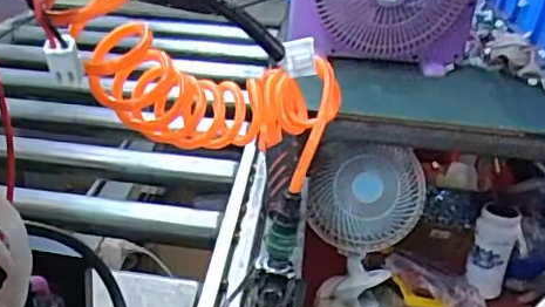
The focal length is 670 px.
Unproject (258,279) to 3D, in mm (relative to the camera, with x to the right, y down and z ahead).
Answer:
(-13, 116, 606)

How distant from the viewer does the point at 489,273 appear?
1.291 m

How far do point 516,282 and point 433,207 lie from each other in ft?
0.855

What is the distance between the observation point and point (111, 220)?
0.810m

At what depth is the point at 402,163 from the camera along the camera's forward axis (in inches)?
46.96

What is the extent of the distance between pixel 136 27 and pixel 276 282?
0.265m

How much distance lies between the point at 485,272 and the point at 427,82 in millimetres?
376

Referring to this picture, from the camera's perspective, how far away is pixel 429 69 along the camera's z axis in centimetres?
124.3

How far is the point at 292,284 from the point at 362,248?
608 mm

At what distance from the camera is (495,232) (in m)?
1.285

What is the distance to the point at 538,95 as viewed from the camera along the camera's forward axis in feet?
3.882

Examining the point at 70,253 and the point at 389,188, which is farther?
the point at 389,188

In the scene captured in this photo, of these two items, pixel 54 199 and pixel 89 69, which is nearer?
pixel 89 69

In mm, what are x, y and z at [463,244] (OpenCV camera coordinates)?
(394, 193, 1449)

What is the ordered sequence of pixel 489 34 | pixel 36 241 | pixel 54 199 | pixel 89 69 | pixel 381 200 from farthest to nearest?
1. pixel 489 34
2. pixel 381 200
3. pixel 54 199
4. pixel 36 241
5. pixel 89 69

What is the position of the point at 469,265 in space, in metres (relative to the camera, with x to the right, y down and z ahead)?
(0.368, 0.215, 1.313)

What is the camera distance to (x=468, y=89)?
119.4 cm

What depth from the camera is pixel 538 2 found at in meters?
1.330

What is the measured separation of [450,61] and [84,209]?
74.8cm

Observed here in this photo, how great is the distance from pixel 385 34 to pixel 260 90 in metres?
0.651

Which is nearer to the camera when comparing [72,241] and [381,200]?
[72,241]

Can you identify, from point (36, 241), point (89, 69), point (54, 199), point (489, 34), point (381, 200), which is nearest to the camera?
point (89, 69)

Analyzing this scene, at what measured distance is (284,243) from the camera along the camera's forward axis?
0.593 metres
